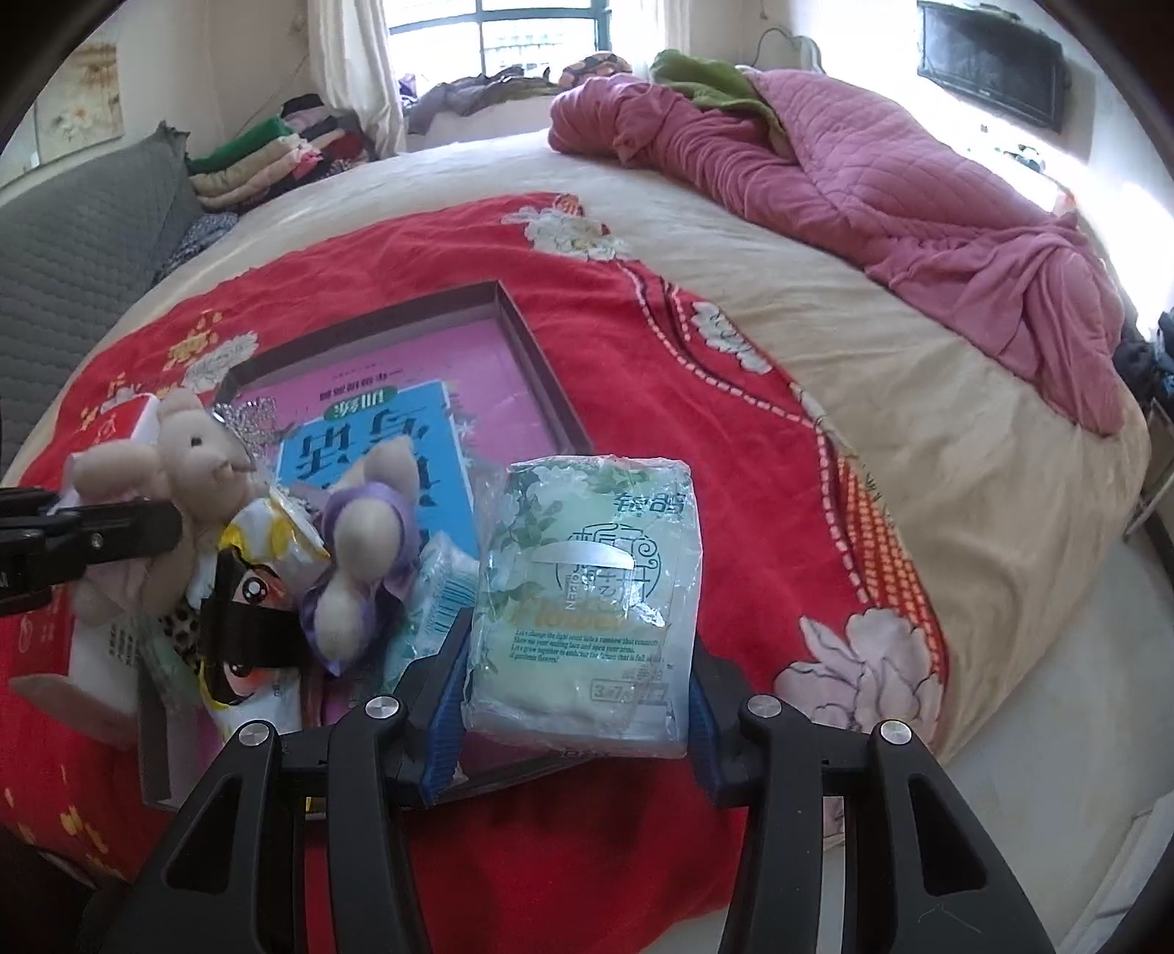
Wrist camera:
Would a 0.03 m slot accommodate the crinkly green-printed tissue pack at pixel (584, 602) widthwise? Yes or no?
no
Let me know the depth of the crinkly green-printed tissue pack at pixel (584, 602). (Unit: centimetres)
Around 10 cm.
